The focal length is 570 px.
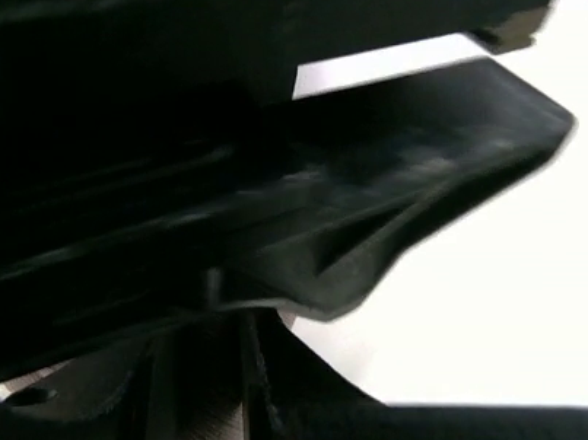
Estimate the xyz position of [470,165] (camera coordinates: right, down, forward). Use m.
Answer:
(0.024, -0.007, 0.080)

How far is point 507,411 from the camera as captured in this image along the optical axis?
0.116ft

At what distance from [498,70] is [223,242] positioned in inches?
2.40

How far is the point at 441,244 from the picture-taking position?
8.44 inches

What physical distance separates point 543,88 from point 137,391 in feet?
0.741

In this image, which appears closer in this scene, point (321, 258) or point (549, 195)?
point (321, 258)

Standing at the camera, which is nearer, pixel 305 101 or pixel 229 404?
pixel 305 101

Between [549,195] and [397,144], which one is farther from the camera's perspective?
[549,195]

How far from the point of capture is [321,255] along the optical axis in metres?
0.100

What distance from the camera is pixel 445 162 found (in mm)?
78

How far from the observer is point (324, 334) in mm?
189

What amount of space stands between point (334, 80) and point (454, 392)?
0.390 feet

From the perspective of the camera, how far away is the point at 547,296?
23.3 cm

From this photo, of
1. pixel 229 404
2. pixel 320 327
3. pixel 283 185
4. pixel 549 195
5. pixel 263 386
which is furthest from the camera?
pixel 549 195

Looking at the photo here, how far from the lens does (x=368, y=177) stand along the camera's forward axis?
0.236ft

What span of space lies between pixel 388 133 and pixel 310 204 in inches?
0.79

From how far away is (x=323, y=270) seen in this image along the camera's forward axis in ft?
0.343

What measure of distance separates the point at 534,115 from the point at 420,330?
0.128 metres

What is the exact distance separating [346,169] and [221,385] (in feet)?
0.253

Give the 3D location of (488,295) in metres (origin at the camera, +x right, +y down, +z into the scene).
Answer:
(0.072, 0.028, 0.220)

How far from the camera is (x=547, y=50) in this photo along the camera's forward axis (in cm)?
25.2

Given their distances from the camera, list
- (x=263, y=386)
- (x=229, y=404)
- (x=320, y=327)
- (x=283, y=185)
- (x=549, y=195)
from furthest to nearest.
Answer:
(x=549, y=195) → (x=320, y=327) → (x=229, y=404) → (x=263, y=386) → (x=283, y=185)

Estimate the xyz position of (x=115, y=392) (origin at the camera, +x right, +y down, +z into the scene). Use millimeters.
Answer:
(-24, 23, 74)
